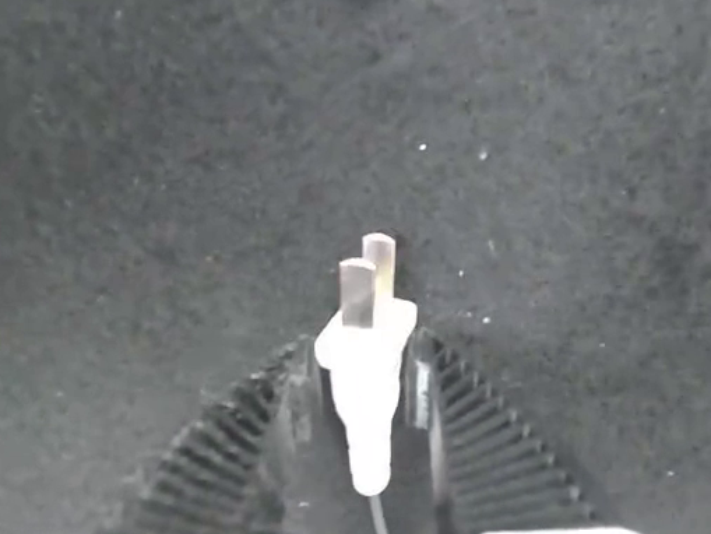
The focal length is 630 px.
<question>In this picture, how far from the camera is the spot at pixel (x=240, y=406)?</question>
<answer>approximately 10.5 centimetres</answer>
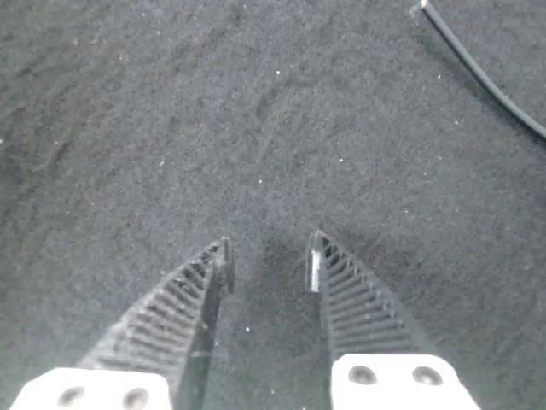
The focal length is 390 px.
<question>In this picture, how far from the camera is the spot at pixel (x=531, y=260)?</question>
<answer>approximately 13.7 centimetres</answer>
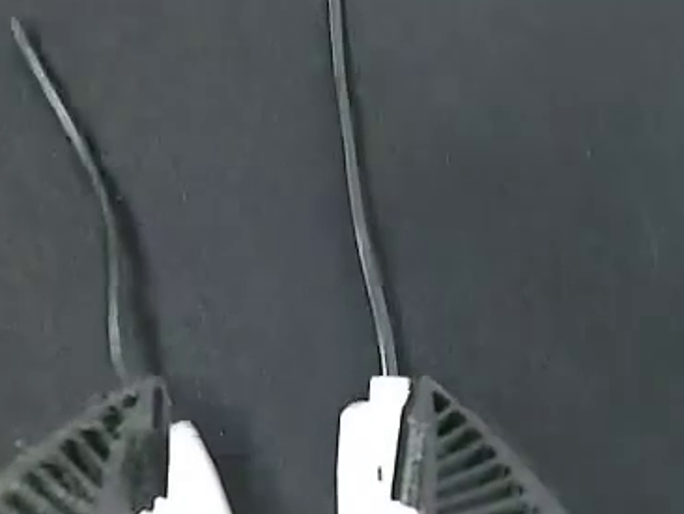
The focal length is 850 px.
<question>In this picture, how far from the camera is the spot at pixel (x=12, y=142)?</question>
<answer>approximately 24.1 centimetres</answer>
